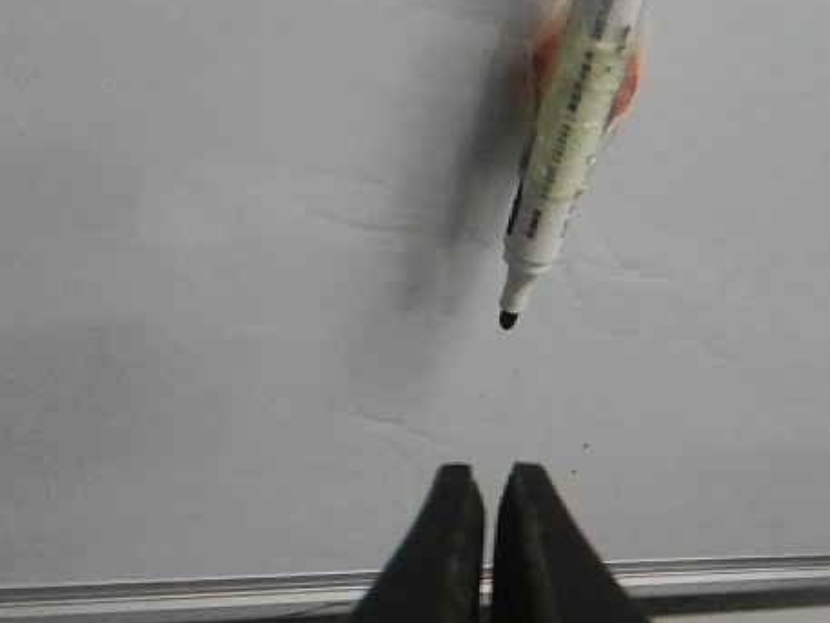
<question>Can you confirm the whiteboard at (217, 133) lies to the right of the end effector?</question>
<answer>No.</answer>
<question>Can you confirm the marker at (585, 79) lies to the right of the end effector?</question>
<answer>Yes.</answer>
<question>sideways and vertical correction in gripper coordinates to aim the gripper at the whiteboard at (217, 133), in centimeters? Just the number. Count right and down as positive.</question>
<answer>(-6.2, -3.0)</answer>
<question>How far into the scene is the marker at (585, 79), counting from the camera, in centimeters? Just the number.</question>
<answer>19.5</answer>
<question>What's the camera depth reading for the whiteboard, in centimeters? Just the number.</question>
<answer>20.7</answer>
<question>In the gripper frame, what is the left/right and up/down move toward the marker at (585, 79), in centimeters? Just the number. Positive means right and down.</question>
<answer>(2.2, -4.3)</answer>
